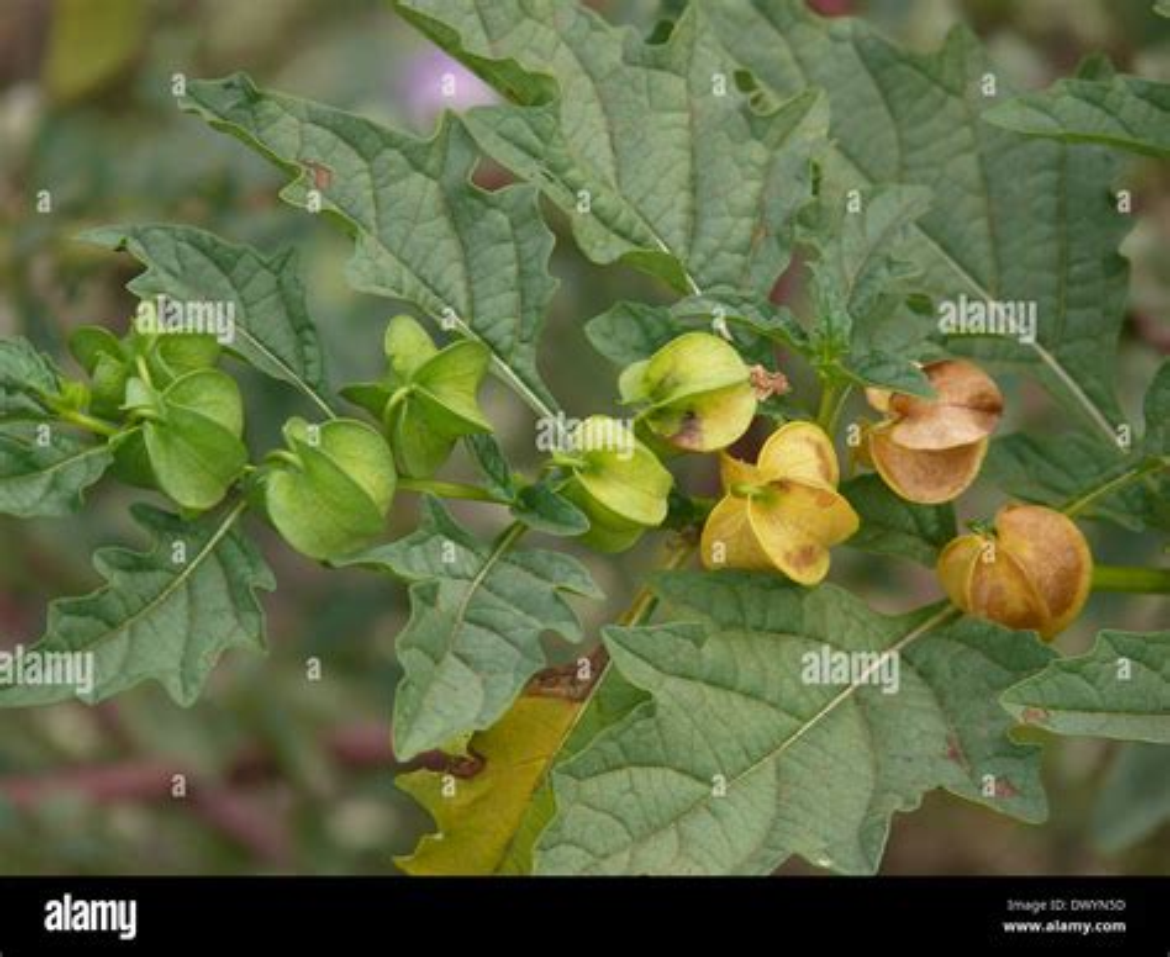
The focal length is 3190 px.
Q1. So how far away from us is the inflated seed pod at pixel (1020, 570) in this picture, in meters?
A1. 0.572m

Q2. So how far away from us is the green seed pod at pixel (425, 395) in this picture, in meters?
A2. 0.546m

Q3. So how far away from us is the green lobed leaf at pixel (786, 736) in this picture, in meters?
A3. 0.567m

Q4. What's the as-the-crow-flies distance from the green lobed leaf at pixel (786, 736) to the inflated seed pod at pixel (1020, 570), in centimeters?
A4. 5.2cm

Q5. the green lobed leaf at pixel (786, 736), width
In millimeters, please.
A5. 52mm

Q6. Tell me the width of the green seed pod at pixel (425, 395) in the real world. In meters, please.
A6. 0.025m

